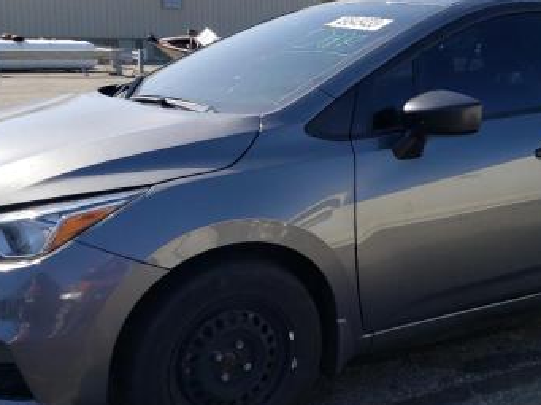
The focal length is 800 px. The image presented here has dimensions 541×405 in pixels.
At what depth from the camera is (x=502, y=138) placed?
333cm

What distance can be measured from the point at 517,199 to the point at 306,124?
1022 mm

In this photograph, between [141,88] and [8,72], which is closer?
[141,88]

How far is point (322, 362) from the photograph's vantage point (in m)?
3.18

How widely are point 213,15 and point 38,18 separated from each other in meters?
8.10

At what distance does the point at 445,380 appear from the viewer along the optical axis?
356 cm

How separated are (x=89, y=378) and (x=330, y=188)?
1052mm

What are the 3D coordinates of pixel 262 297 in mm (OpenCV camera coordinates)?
(-26, 337, 2852)

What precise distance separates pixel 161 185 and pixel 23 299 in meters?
0.56

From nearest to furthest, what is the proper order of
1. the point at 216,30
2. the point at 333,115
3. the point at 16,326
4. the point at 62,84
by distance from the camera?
1. the point at 16,326
2. the point at 333,115
3. the point at 62,84
4. the point at 216,30

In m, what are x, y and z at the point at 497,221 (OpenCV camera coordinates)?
(0.95, 0.08, 3.31)

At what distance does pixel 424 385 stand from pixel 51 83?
781 inches

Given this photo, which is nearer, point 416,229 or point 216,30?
point 416,229

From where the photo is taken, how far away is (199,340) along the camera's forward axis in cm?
281

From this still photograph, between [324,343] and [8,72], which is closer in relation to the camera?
[324,343]

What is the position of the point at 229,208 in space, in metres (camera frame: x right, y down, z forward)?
(-0.14, 0.02, 2.74)

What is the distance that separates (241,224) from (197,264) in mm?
205

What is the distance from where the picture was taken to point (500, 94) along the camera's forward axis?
3425mm

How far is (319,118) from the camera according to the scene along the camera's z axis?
3.01m

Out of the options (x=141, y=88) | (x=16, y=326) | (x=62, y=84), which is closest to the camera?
(x=16, y=326)

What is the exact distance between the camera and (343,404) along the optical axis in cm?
338

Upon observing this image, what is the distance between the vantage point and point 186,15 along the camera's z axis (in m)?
38.9

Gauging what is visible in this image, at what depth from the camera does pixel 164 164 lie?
2766 millimetres
